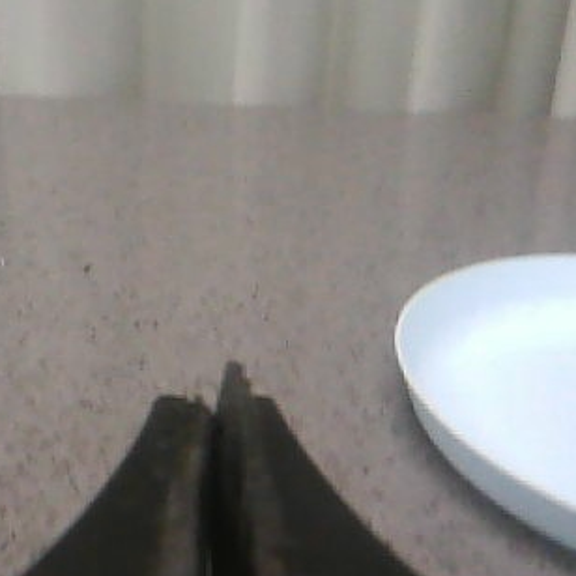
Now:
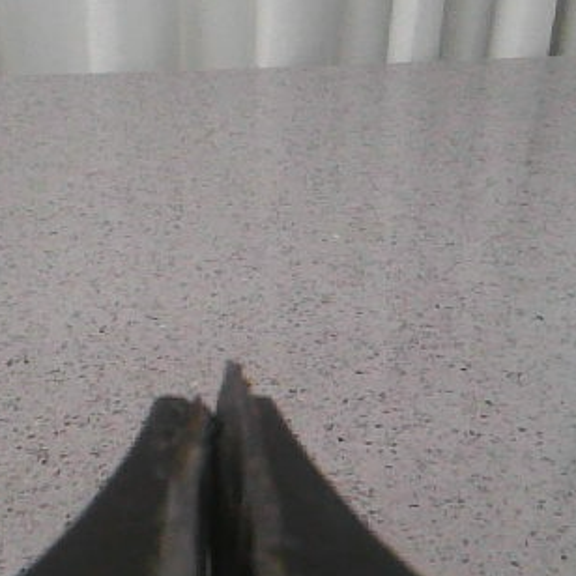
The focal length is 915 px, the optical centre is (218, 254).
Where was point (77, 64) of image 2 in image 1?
[222, 89]
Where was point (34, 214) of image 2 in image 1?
[172, 195]
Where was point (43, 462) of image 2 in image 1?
hidden
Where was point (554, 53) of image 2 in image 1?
out of view
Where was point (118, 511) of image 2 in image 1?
on the gripper
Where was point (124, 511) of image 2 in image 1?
on the gripper
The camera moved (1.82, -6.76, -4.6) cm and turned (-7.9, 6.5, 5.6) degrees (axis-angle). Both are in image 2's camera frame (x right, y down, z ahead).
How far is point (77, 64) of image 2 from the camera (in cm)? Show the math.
Same point in image 1: (222, 89)
Lens distortion: small
Corrected for the turn = (222, 89) rotated by (7.9, -6.5, -5.6) degrees = (93, -41)
Parallax in y = -41 - 64 = -105 px
Pixels from centre = -41 - 254 = -295 px
Depth = (focal length * move down - pixels from centre * move ahead) / parallax = (915 * (-6.76) - (-295) * (-4.6)) / (-105) = (-6185.4 - 1357) / (-105) = -7542.4 / (-105) = 71.8 cm
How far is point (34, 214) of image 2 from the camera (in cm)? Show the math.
Same point in image 1: (172, 195)
Lens distortion: small
Corrected for the turn = (172, 195) rotated by (7.9, -6.5, -5.6) degrees = (53, 75)
Parallax in y = 75 - 214 = -139 px
Pixels from centre = 75 - 254 = -179 px
Depth = (focal length * move down - pixels from centre * move ahead) / parallax = (915 * (-6.76) - (-179) * (-4.6)) / (-139) = (-6185.4 - 823.4) / (-139) = -7008.8 / (-139) = 50.4 cm
